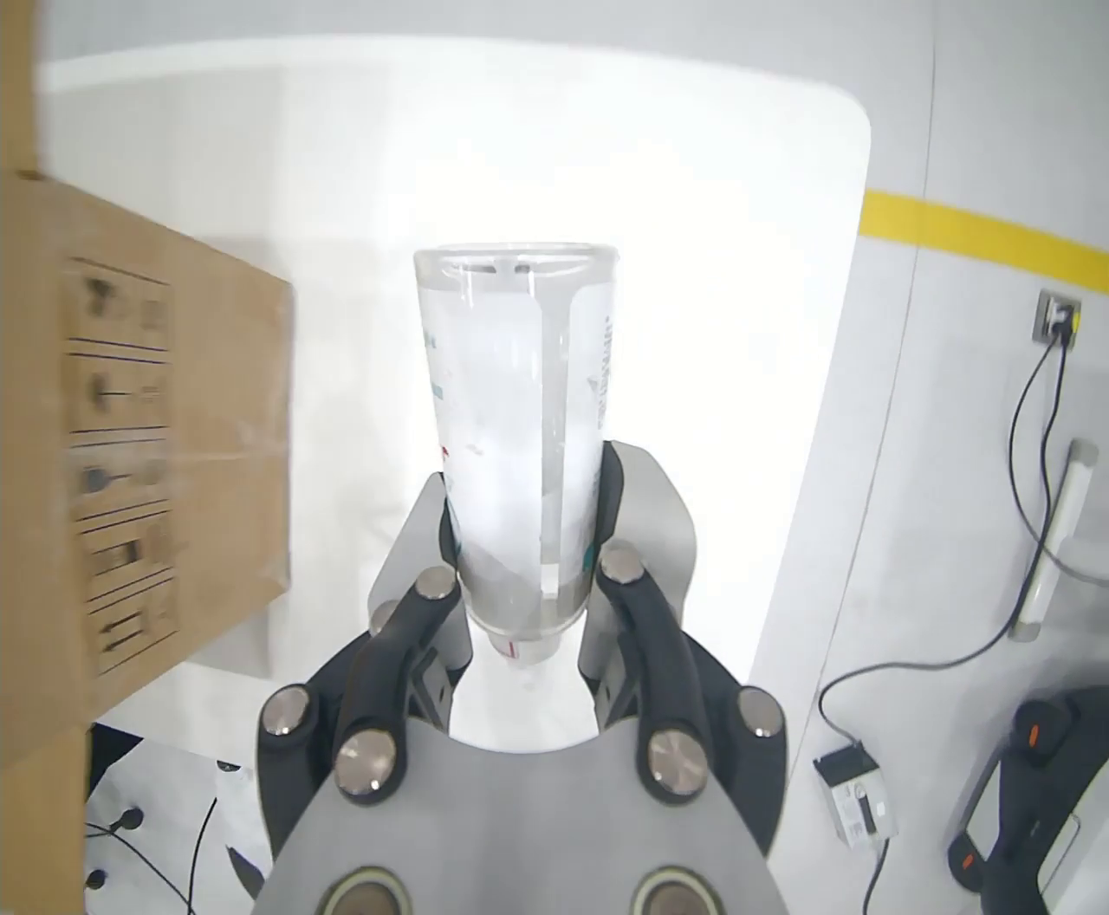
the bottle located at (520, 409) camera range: 7.9 centimetres
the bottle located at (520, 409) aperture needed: 3.5 centimetres
